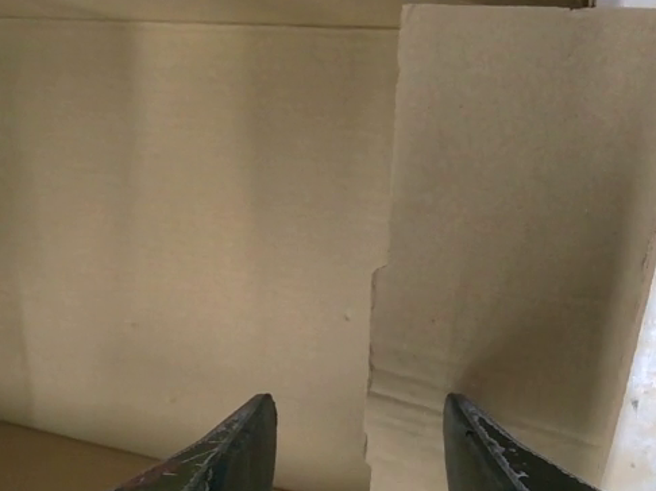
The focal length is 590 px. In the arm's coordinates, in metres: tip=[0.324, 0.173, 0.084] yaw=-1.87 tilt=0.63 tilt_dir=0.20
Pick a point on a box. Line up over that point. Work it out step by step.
Box: at (126, 147)
Where the gripper would land: (374, 389)
Offset right in the image: about -0.118 m
Offset up in the image: about 0.060 m
Image right, in the arm's axes = (cos(yaw), sin(yaw)) = (cos(-1.87), sin(-1.87)) = (-0.295, -0.956)
Image up, in the arm's axes = (-sin(yaw), cos(yaw)) = (0.956, -0.295)
Move = offset right * image right + offset up * image up = -0.118 * (-0.295, -0.956) + 0.060 * (0.956, -0.295) = (0.092, 0.095) m
New position = tip + move = (0.324, 0.173) + (0.092, 0.095) = (0.416, 0.268) m
Length of the move = sqrt(0.092^2 + 0.095^2) = 0.132 m
Lined up before moving (within 0.02 m)? 0.132 >= 0.02, so no
